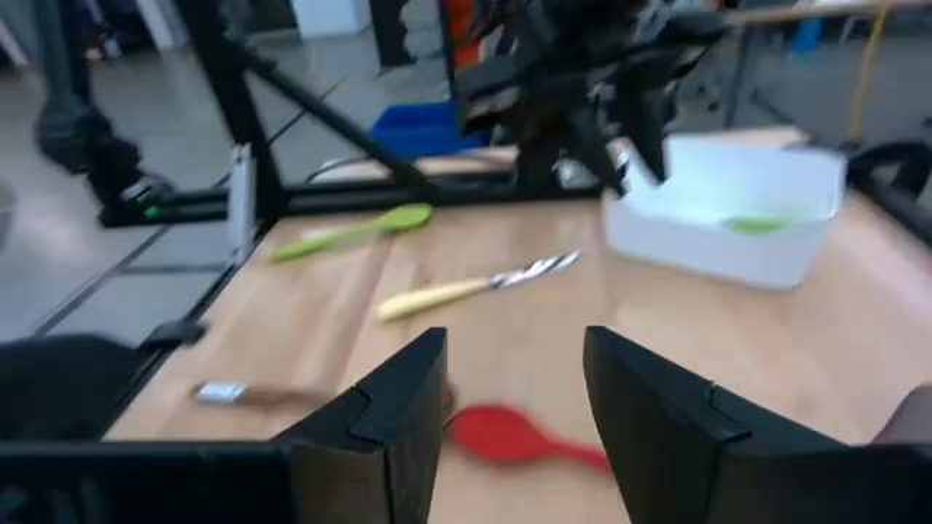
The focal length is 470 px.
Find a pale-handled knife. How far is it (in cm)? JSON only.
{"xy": [423, 299], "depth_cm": 45.8}
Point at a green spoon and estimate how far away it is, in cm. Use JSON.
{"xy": [409, 216], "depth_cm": 58.8}
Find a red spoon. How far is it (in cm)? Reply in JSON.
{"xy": [490, 428], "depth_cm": 32.9}
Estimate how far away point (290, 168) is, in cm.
289.0
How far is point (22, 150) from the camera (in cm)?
402.9
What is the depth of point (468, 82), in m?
0.267
